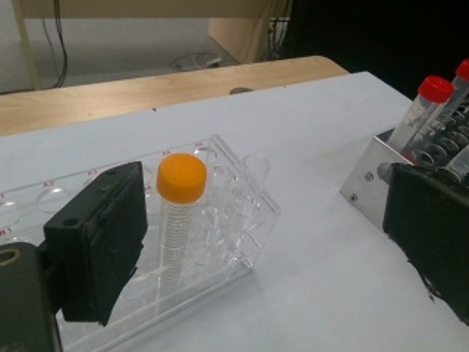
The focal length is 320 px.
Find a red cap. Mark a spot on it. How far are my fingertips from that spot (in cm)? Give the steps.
Where the fingertips would meet: pixel (261, 181), depth ≈ 11.2 cm
Red cap: pixel (434, 88), depth ≈ 22.9 cm
Forward = object depth - fingertip depth = 22.9 - 11.2 = 11.7 cm
Right of the fingertips ≈ 13.6 cm
Down from the fingertips ≈ -6.5 cm
Distance = sqrt(forward^2 + right^2 + down^2) = sqrt(11.7^2 + 13.6^2 + (-6.5)^2) = 19.1 cm
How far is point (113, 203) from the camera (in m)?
0.074
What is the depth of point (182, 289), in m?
0.200
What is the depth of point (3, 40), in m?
1.713
